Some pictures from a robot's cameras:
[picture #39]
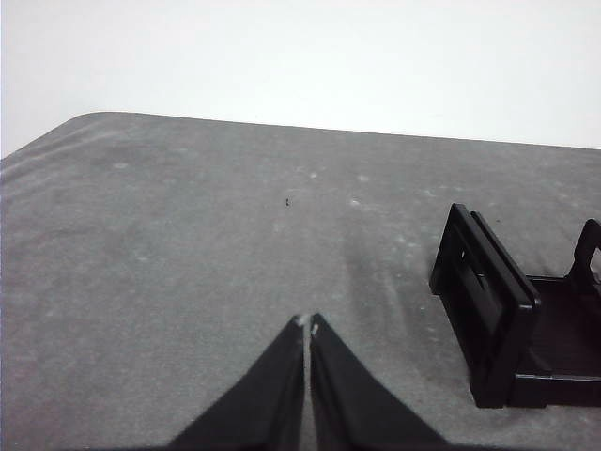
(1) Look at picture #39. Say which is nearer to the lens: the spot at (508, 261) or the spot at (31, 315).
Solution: The spot at (508, 261)
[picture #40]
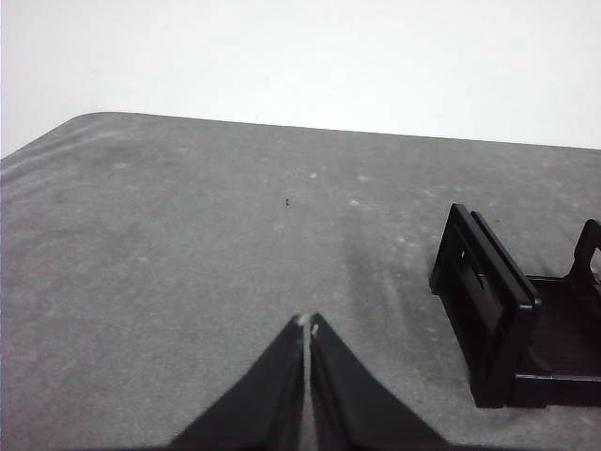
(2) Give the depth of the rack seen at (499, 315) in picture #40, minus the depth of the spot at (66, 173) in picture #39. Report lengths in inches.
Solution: -9.9 in
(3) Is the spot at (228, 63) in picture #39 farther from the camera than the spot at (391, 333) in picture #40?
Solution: Yes
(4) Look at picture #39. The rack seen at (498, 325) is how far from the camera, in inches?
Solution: 9.6 in
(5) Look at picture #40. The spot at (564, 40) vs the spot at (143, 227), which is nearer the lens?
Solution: The spot at (143, 227)
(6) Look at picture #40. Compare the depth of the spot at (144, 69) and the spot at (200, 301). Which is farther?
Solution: The spot at (144, 69)
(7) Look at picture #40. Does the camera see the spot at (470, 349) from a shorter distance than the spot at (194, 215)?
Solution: Yes
